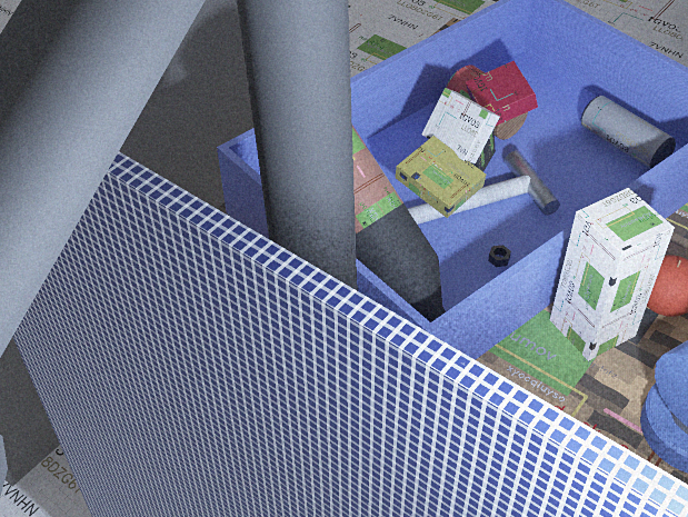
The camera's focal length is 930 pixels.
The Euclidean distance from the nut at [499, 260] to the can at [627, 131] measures 29.9 cm.
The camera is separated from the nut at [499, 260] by 120.9 cm.
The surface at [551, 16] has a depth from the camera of 145.0 cm.
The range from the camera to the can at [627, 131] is 133.0 cm.
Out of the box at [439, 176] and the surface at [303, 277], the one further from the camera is the box at [439, 176].
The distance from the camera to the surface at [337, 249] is 85.1 cm.
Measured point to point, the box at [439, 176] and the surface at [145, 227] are 58.7 cm apart.
